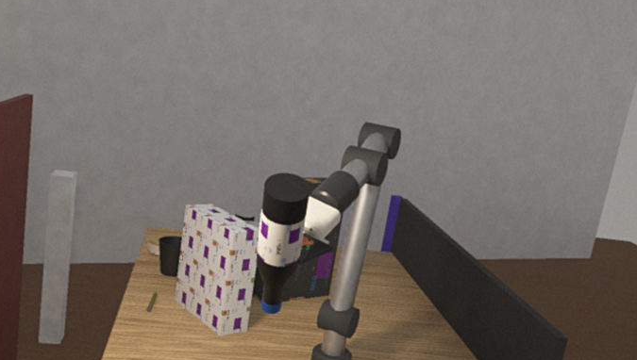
Let me know the depth of the cup at (170, 254). -> I'd estimate 156 cm.
depth of the box at (217, 268) -> Depth: 131 cm.
Checking: how far is point (233, 239) from my camera right now? -> It's roughly 127 cm from the lens.
If I'm looking through this camera, how far away is the bottle at (280, 235)? -> The depth is 86 cm.
distance from the cup at (170, 254) to the bottle at (280, 235)? -> roughly 77 cm
From the box at (217, 268), how far is point (324, 278)? -> Just about 37 cm.
Roughly how far is point (340, 329) from point (237, 331) in the actual scene? -> That's roughly 25 cm.
